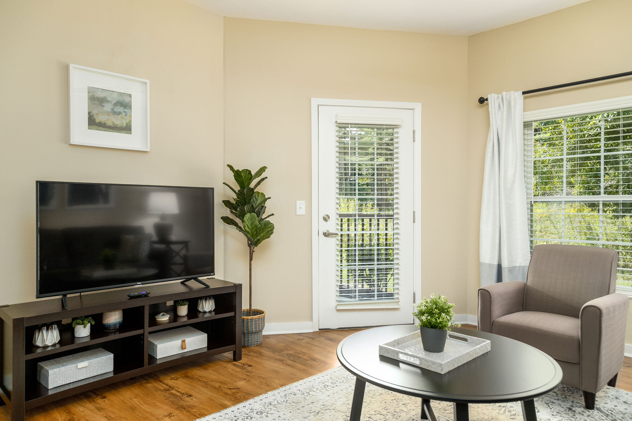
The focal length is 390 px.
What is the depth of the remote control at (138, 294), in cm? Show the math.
Opposite edges: (127, 296), (150, 293)
Physical size across the line of sight: about 14.3 cm
Apparent size = sqrt((150 - 127)^2 + (296 - 293)^2) = 23 px
Depth = focal length * physical size / apparent size = 390 * 14.3 / 23 = 242.5 cm
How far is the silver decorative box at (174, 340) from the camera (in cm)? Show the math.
Opposite edges: (148, 347), (207, 335)
Physical size across the line of sight: about 40.5 cm
Apparent size = sqrt((207 - 148)^2 + (347 - 335)^2) = 60 px
Depth = focal length * physical size / apparent size = 390 * 40.5 / 60 = 263.2 cm
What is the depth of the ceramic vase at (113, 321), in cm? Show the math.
Opposite edges: (112, 311), (112, 330)
Physical size across the line of sight: about 11.8 cm
Apparent size = 330 - 311 = 19 px
Depth = focal length * physical size / apparent size = 390 * 11.8 / 19 = 242.2 cm
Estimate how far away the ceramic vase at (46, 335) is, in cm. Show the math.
Opposite edges: (33, 337), (60, 337)
Physical size across the line of sight: about 14.4 cm
Apparent size = 60 - 33 = 27 px
Depth = focal length * physical size / apparent size = 390 * 14.4 / 27 = 208.0 cm
